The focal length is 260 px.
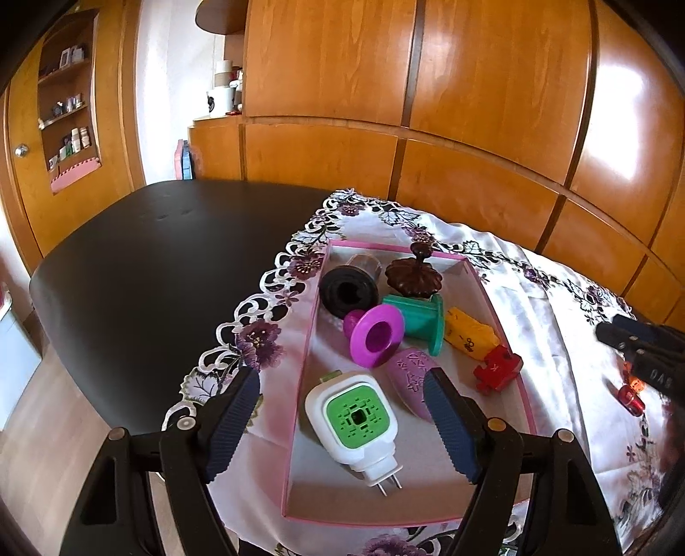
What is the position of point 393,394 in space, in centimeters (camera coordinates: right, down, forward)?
(4.4, 8.0, 20.8)

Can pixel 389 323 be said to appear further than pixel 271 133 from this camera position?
No

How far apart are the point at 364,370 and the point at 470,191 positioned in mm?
464

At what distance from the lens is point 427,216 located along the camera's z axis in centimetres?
48.4

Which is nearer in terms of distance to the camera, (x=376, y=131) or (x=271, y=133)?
(x=376, y=131)

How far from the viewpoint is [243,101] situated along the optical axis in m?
0.475

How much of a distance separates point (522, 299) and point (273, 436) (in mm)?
370

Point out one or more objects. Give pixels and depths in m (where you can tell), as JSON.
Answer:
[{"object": "white-and-green plug-in", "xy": [353, 421], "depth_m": 0.149}, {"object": "white floral cloth", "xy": [544, 308], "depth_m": 0.319}, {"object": "dark bench", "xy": [141, 265], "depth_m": 0.320}, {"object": "arched shelf niche", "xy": [69, 111]}, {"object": "pink tray", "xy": [449, 492], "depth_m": 0.144}]

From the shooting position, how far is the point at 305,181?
58.1 cm

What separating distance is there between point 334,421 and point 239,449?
0.084 meters

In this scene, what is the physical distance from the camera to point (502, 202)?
1.531ft

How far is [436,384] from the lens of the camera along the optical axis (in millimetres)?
97

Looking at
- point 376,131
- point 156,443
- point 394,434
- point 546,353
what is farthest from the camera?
point 376,131

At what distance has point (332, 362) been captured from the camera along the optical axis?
0.228 metres

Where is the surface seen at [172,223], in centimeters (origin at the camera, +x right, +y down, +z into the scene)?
(-32.3, -14.5, 41.8)

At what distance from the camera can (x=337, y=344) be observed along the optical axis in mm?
242

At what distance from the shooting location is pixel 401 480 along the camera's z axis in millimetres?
153

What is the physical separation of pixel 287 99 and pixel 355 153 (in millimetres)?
204
